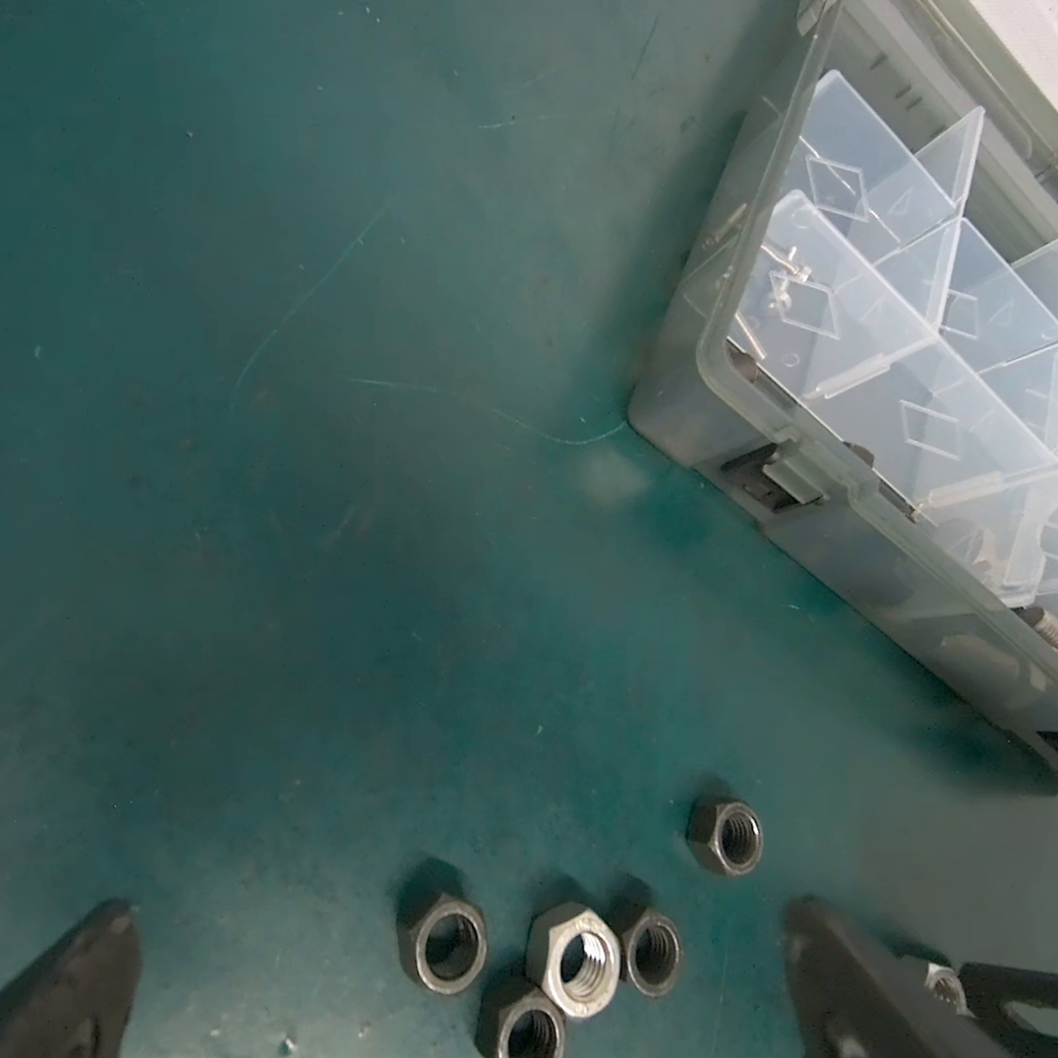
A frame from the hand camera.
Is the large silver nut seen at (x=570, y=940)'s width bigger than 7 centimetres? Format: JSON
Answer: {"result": false}
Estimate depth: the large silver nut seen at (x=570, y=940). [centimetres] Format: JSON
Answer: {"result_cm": 19}
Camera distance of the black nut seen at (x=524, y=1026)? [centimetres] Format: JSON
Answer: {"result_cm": 18}
